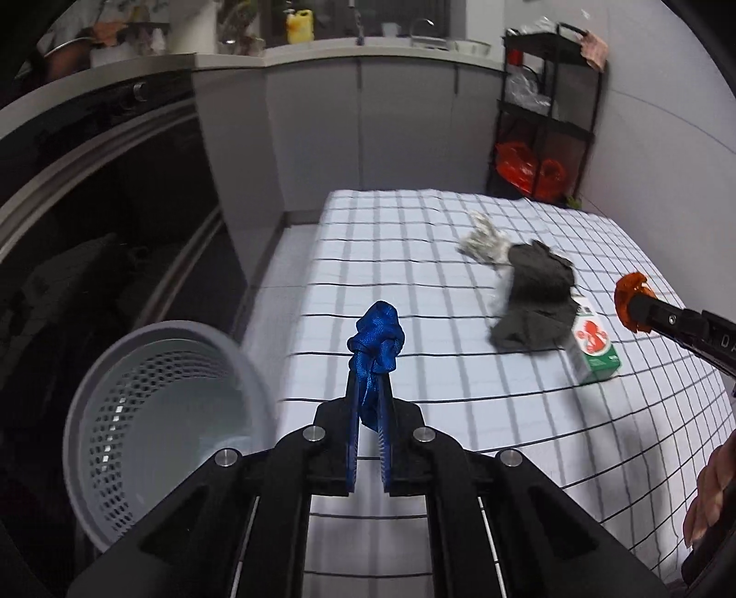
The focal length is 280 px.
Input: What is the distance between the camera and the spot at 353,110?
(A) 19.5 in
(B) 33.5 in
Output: B
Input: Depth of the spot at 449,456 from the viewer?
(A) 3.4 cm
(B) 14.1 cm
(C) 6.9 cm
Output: C
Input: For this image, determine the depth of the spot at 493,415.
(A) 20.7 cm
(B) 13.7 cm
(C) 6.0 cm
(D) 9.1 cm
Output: A
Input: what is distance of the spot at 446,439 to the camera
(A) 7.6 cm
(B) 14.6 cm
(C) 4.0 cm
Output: A
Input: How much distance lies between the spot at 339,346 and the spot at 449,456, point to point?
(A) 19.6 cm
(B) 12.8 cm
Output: A
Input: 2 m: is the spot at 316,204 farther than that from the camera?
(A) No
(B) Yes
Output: A
